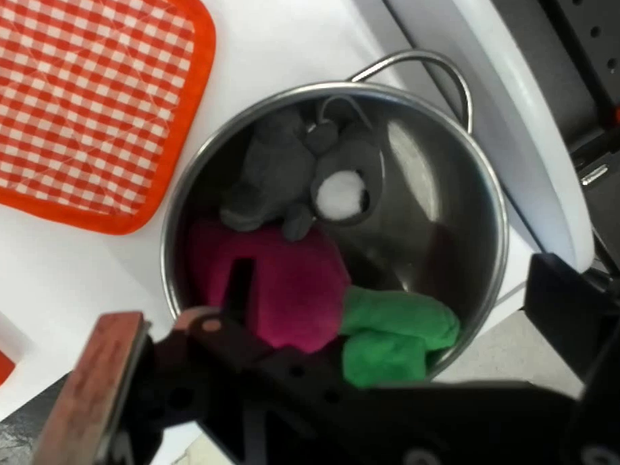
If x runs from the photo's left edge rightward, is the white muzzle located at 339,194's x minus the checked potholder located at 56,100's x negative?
No.
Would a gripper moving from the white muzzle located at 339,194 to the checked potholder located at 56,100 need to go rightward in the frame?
No.
